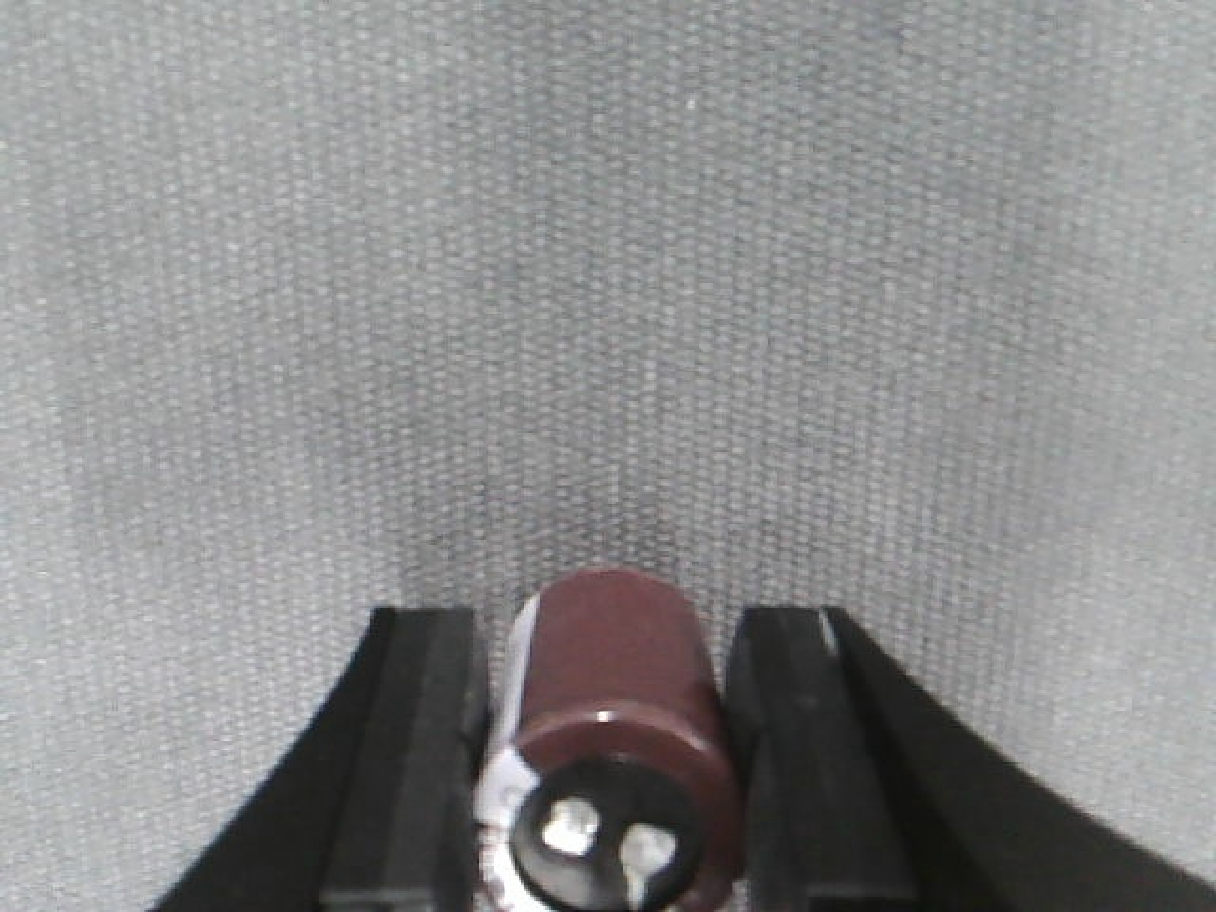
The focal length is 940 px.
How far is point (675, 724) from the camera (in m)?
0.09
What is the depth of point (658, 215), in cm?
12.1
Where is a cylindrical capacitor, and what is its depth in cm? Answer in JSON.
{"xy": [610, 808], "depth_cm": 8.9}
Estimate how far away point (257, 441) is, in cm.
12.4
